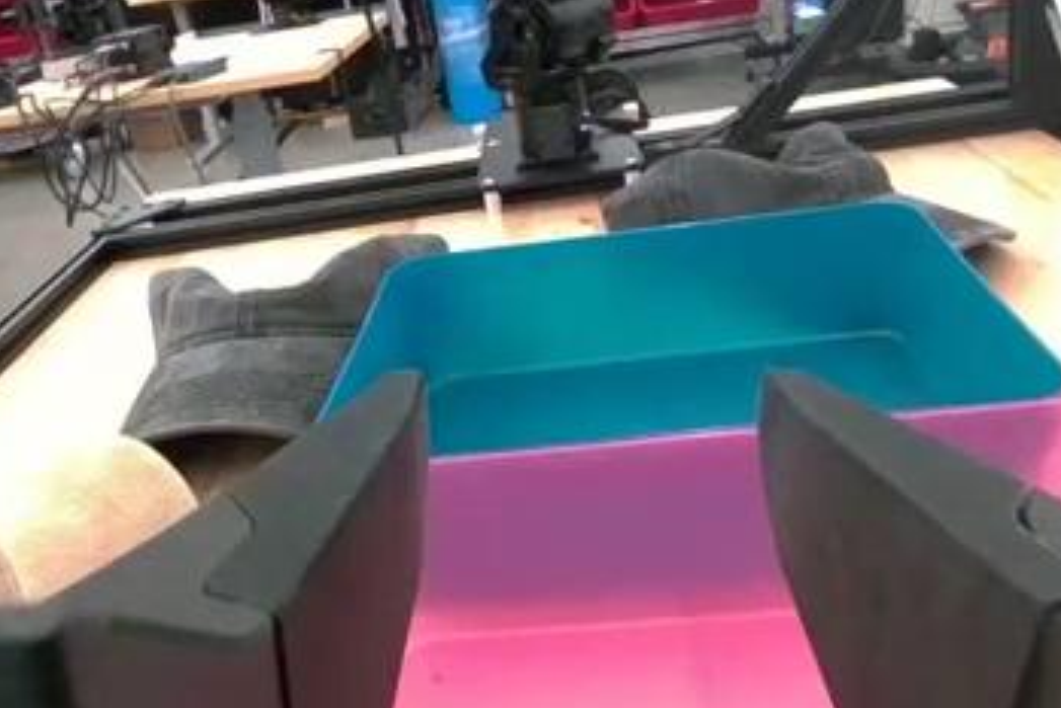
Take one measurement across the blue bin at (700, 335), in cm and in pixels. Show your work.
Physical size: about 27.0 cm
Edge pixels: (346, 360), (997, 297)
Apparent size = sqrt((997 - 346)^2 + (360 - 297)^2) = 654 px
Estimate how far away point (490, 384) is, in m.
0.51
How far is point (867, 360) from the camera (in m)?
0.47
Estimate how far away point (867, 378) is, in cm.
45.5
